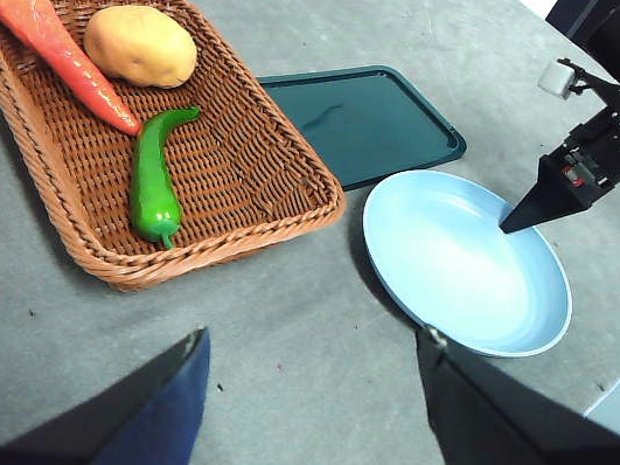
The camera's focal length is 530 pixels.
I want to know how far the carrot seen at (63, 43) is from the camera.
0.400 m
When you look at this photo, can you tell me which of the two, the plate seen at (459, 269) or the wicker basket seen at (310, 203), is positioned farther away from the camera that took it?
the plate
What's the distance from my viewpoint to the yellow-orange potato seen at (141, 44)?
0.433 m
